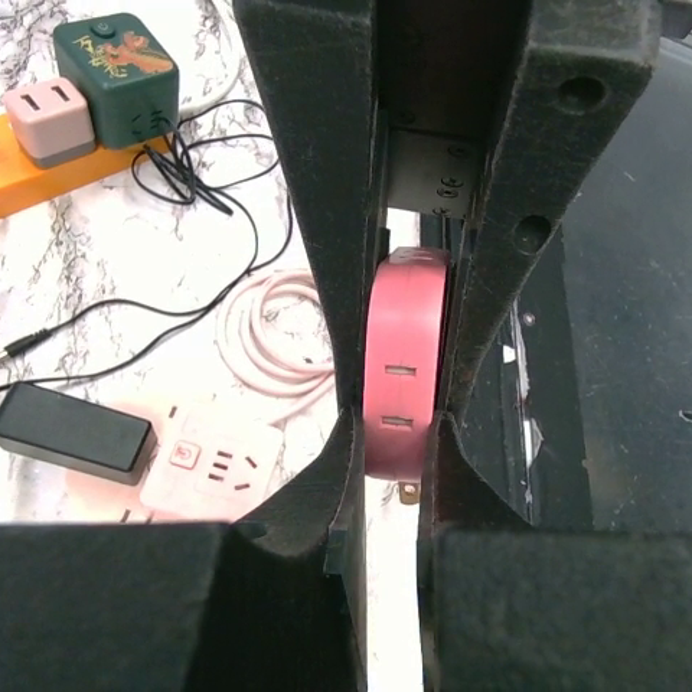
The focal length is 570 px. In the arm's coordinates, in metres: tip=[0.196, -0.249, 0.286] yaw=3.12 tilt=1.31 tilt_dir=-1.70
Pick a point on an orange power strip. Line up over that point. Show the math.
Orange power strip: pixel (0, 180)
Where the gripper would land: (401, 424)
Offset right in the image: about -0.196 m
Offset up in the image: about 0.203 m
Image right, in the arm's axes = (cos(yaw), sin(yaw)) = (cos(3.12), sin(3.12)) = (-1.000, 0.022)
Image up, in the arm's axes = (-sin(yaw), cos(yaw)) = (-0.022, -1.000)
Move = offset right * image right + offset up * image up = -0.196 * (-1.000, 0.022) + 0.203 * (-0.022, -1.000) = (0.192, -0.207) m
New position = tip + move = (0.196, -0.249) + (0.192, -0.207) = (0.388, -0.456) m
Distance to move = sqrt(0.192^2 + (-0.207)^2) = 0.282 m
Lined up before the move (within 0.02 m)? 0.282 >= 0.02, so no
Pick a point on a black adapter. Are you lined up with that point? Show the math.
Black adapter: pixel (39, 424)
Where the gripper would land: (401, 424)
Offset right in the image: about -0.129 m
Offset up in the image: about 0.039 m
Image right, in the arm's axes = (cos(yaw), sin(yaw)) = (cos(3.12), sin(3.12)) = (-1.000, 0.022)
Image up, in the arm's axes = (-sin(yaw), cos(yaw)) = (-0.022, -1.000)
Move = offset right * image right + offset up * image up = -0.129 * (-1.000, 0.022) + 0.039 * (-0.022, -1.000) = (0.128, -0.042) m
New position = tip + move = (0.196, -0.249) + (0.128, -0.042) = (0.324, -0.291) m
Distance to move = sqrt(0.128^2 + (-0.042)^2) = 0.135 m
Lined up (within 0.02 m)? 0.135 >= 0.02, so no
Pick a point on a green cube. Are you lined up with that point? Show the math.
Green cube: pixel (110, 56)
Where the gripper would land: (401, 424)
Offset right in the image: about -0.141 m
Offset up in the image: about 0.269 m
Image right, in the arm's axes = (cos(yaw), sin(yaw)) = (cos(3.12), sin(3.12)) = (-1.000, 0.022)
Image up, in the arm's axes = (-sin(yaw), cos(yaw)) = (-0.022, -1.000)
Move = offset right * image right + offset up * image up = -0.141 * (-1.000, 0.022) + 0.269 * (-0.022, -1.000) = (0.135, -0.272) m
New position = tip + move = (0.196, -0.249) + (0.135, -0.272) = (0.331, -0.521) m
Distance to move = sqrt(0.135^2 + (-0.272)^2) = 0.304 m
Lined up (within 0.02 m)? 0.304 >= 0.02, so no
